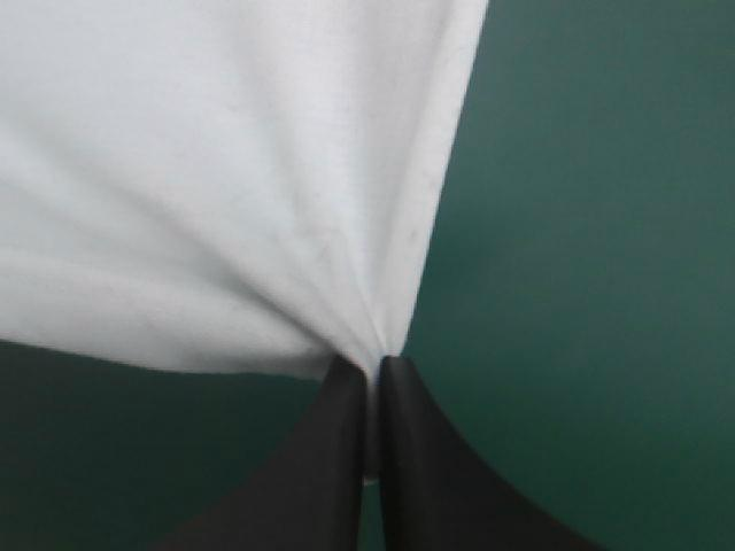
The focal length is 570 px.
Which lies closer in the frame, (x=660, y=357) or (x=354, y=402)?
(x=354, y=402)

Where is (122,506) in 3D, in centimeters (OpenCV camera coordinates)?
(-9.8, 10.3, 22.9)

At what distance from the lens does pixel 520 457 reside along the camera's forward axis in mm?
225

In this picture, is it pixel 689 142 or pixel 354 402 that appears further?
pixel 689 142

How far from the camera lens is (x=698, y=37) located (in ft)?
0.670

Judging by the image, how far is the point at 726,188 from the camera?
0.691 ft

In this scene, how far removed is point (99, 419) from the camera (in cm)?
22.5

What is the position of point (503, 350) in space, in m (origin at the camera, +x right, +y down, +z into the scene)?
(0.053, 0.039, 0.220)

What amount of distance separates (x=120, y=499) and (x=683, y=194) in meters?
0.248

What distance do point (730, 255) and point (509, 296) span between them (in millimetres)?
83

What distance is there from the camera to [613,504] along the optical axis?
8.96 inches

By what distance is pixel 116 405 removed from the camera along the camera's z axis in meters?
0.224

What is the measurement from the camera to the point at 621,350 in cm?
21.9

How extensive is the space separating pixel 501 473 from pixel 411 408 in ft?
0.501

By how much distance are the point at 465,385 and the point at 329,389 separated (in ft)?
0.432

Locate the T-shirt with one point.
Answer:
(208, 172)

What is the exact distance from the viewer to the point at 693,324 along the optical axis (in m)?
0.217
